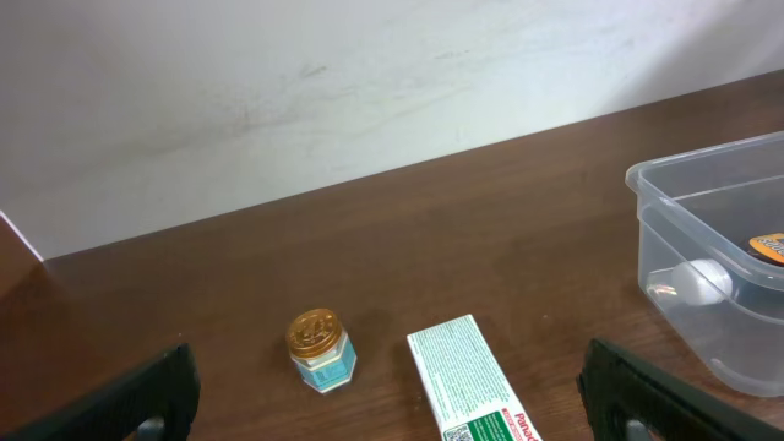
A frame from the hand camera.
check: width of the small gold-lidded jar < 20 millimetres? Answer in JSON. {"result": false}
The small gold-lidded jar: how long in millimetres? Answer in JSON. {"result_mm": 59}
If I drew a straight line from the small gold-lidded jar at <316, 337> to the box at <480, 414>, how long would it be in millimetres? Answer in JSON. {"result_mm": 121}
